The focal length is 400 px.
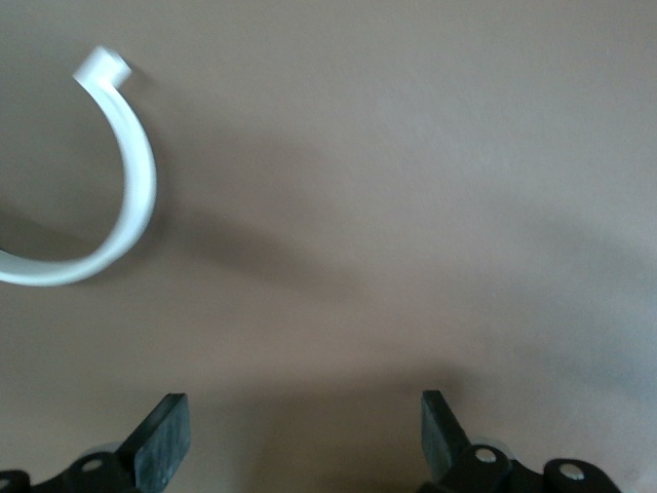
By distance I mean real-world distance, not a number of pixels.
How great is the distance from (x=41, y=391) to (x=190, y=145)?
241mm

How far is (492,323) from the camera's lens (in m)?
0.324

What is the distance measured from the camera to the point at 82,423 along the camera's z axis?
1.098 feet

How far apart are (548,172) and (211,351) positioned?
292 millimetres

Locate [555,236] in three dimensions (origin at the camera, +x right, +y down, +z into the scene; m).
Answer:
(0.172, -0.011, 0.304)

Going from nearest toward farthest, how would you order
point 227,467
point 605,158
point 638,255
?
point 605,158 → point 638,255 → point 227,467

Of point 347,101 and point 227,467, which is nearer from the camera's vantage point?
point 347,101

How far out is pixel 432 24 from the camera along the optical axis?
0.257 m

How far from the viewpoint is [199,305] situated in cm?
30.7

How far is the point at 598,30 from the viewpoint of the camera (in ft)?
0.863

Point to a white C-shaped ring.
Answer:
[124,205]

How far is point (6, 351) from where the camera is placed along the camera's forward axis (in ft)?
1.021

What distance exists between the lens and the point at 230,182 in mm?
281

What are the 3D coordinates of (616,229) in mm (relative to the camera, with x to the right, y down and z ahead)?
(220, -17, 305)

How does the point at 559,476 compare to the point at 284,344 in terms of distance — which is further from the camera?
the point at 284,344

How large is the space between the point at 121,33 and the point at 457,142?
0.232m

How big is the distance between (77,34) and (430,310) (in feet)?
1.017

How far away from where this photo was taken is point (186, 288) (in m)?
0.303
